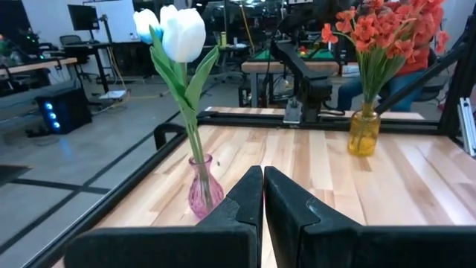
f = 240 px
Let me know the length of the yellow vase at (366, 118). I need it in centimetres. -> 12.5
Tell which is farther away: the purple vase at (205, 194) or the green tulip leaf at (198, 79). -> purple vase
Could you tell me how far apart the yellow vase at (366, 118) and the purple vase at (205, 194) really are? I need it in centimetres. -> 40.3
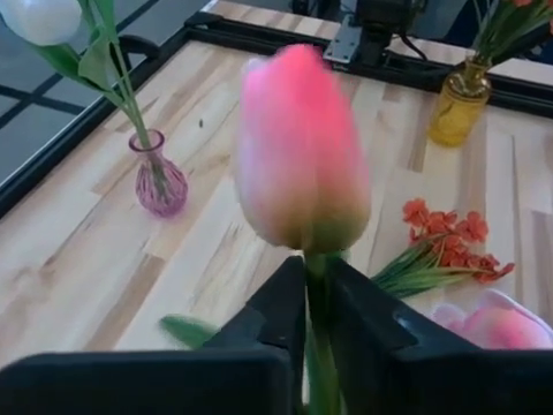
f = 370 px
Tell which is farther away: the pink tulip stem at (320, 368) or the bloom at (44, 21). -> bloom
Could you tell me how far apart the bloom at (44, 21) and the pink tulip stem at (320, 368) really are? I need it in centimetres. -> 20.9
